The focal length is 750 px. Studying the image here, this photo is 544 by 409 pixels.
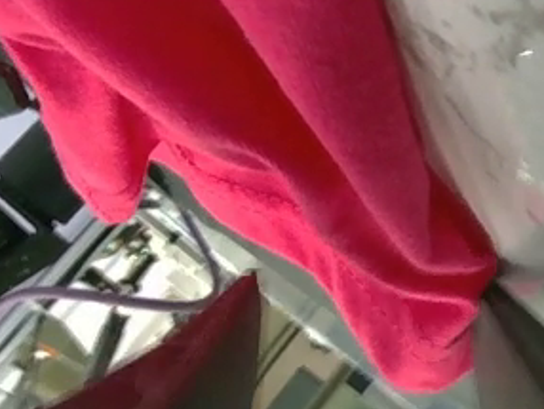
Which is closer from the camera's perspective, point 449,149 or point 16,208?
point 449,149

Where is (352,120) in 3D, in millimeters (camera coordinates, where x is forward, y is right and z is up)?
(86, 10, 10)

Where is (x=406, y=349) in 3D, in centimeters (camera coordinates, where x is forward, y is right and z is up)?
(14.6, 2.7, -2.9)

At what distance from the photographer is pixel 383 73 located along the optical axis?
83 mm

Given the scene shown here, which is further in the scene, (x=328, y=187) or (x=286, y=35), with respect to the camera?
(x=328, y=187)

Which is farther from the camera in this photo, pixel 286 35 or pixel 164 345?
pixel 164 345

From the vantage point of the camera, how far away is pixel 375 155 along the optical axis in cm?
9.1

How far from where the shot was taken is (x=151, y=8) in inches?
3.33

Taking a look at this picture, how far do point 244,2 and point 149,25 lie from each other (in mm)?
15

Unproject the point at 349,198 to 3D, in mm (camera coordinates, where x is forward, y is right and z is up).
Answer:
(106, 11, 1)

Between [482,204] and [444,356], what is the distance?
0.046m

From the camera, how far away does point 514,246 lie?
0.117 m

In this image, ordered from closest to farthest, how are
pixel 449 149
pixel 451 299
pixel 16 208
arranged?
1. pixel 449 149
2. pixel 451 299
3. pixel 16 208

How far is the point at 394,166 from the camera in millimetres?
94

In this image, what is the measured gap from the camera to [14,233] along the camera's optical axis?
50.2cm

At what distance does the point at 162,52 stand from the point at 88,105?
6.7cm

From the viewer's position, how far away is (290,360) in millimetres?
5292

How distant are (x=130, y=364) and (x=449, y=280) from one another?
0.053 m

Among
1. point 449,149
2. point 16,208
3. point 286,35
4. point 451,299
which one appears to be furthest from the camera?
point 16,208

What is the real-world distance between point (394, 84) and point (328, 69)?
0.011m

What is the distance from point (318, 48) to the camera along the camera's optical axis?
0.077 m

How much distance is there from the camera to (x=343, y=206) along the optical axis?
4.21 inches
